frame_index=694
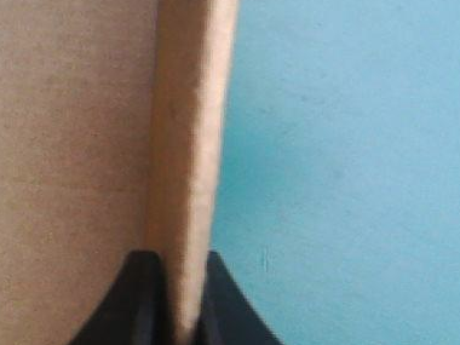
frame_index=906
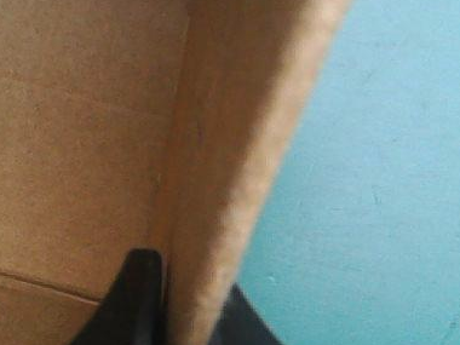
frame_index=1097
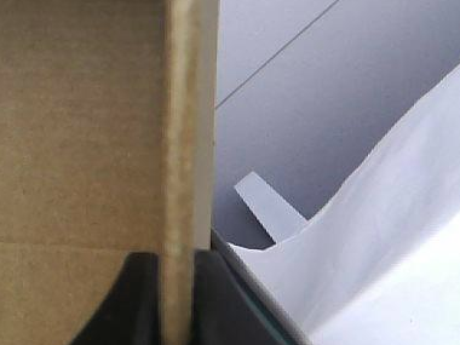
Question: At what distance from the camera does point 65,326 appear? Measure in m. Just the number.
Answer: 0.186

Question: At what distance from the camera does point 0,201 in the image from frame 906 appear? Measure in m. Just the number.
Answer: 0.211

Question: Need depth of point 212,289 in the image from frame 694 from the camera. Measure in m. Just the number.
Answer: 0.102

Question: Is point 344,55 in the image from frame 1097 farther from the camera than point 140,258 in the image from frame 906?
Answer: Yes.

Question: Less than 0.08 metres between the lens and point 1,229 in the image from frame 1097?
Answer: No.

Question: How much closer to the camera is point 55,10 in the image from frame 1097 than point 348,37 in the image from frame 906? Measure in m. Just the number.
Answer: 0.041

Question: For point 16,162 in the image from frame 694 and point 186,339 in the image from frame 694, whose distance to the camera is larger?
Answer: point 16,162 in the image from frame 694

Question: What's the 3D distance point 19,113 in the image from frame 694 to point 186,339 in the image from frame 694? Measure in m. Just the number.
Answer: 0.111

